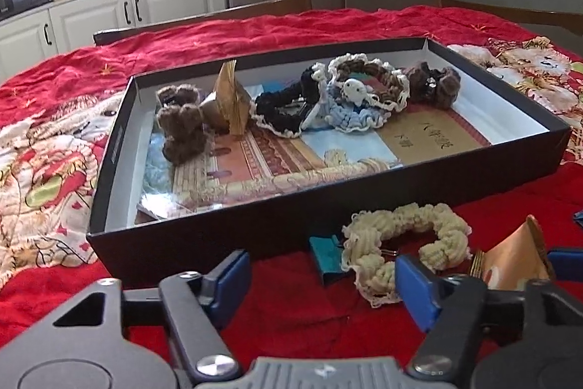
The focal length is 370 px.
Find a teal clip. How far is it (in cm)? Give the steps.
Position in the image: (326, 255)
Opposite edges: (322, 236), (338, 281)
Span in pixels = √((338 − 322)² + (281 − 236)²) = 48 px
Actual span ≈ 2.6 cm
Depth = focal length × actual span ÷ span in pixels = 370 × 2.6 ÷ 48 = 20.0 cm
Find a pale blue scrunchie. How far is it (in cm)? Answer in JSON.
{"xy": [351, 115], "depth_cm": 28.9}
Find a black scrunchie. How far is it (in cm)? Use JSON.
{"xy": [286, 108], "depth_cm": 29.6}
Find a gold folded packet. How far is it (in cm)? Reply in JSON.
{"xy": [231, 100], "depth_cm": 27.5}
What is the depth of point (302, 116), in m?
0.284
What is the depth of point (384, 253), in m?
0.192
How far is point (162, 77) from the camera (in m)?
0.327
